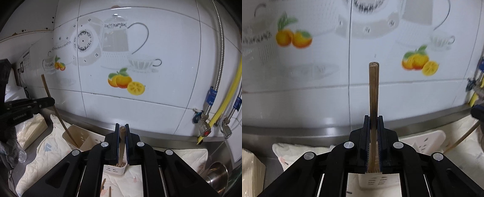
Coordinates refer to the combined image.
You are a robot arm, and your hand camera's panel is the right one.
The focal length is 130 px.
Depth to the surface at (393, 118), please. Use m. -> 0.322 meters.
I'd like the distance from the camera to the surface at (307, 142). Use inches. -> 10.8 inches.
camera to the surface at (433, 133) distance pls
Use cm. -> 25.0 centimeters.
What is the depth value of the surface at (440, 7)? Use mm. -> 168 millimeters.
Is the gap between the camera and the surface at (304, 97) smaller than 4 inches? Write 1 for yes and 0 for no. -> 0
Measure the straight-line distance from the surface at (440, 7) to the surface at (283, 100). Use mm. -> 367 millimeters.
